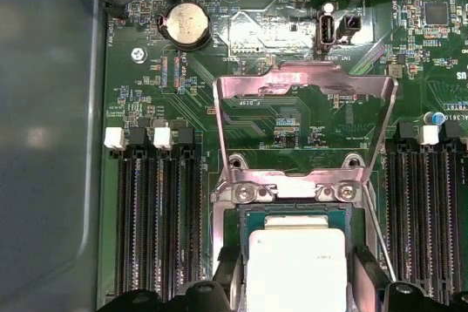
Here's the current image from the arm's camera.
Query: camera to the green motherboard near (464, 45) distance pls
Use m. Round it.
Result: The camera is 0.17 m from the green motherboard near (464, 45).
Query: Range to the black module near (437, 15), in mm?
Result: Roughly 172 mm from the viewpoint.
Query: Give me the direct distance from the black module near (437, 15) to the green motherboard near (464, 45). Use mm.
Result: That's roughly 20 mm.
